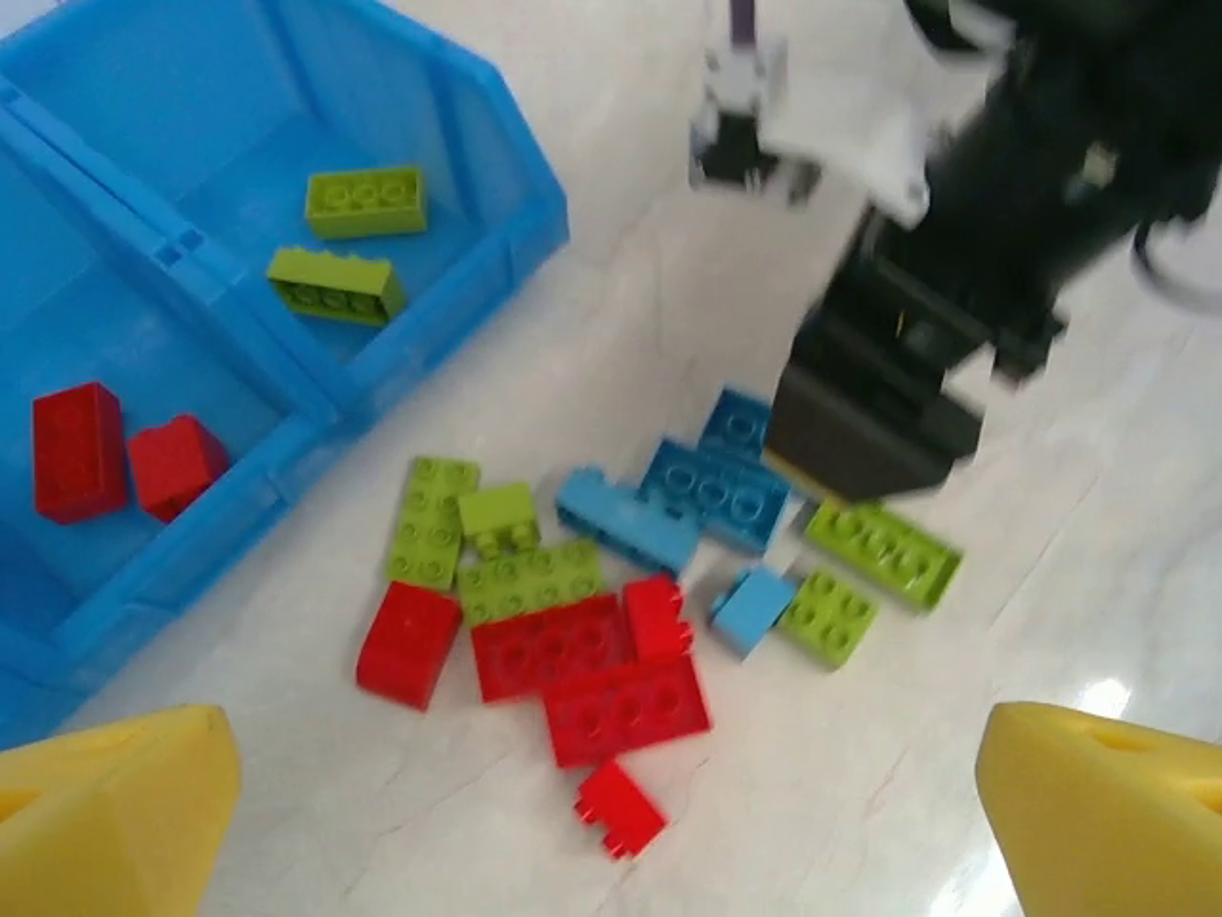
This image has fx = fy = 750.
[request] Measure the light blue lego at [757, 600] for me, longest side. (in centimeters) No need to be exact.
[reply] 3 cm
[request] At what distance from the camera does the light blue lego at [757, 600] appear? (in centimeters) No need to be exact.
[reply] 31 cm
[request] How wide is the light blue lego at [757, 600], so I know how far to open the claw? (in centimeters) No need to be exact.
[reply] 2 cm
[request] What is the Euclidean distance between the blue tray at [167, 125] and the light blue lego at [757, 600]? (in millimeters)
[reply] 412 mm
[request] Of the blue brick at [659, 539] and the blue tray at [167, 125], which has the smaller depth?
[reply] The blue brick
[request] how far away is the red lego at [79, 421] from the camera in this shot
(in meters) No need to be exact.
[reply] 0.36 m
